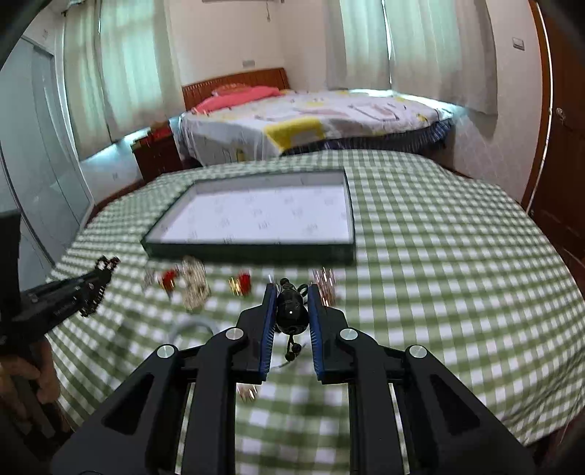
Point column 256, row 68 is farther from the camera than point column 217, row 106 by 1.5ft.
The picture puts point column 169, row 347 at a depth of 0.2ft.
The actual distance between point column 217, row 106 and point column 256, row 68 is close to 3.4ft.
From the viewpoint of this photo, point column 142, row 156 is 5.8ft away.
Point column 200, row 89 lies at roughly 6.6ft from the camera.
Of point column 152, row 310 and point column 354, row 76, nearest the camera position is point column 152, row 310.
